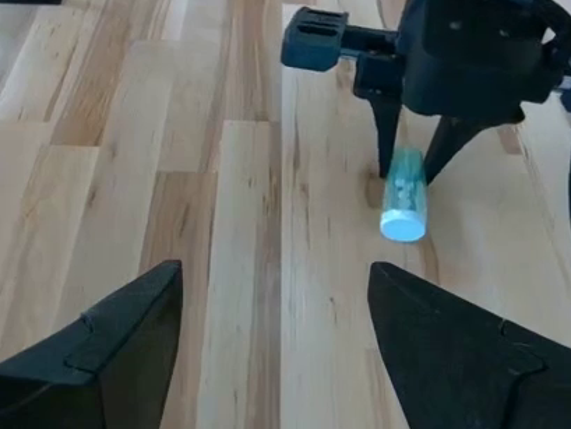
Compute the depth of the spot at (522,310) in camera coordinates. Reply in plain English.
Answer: The camera is 0.282m from the spot at (522,310).
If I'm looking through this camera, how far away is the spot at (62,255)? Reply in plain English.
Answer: That's 0.271m.
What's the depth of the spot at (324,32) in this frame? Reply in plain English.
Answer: It's about 0.255m away.
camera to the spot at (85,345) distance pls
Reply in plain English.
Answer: Approximately 0.062m.
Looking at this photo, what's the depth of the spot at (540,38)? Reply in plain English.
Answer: The camera is 0.217m from the spot at (540,38).
